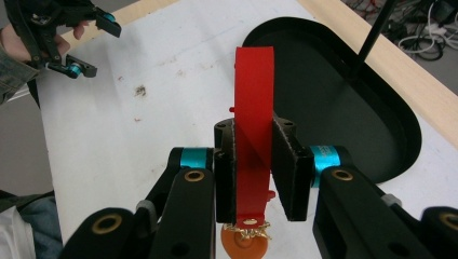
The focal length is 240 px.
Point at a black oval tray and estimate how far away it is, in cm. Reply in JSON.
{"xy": [350, 113], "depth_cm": 33.6}
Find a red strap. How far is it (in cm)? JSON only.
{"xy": [253, 57], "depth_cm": 9.1}
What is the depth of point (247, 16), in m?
0.442
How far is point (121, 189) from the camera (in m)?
0.323
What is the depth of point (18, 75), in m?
0.349
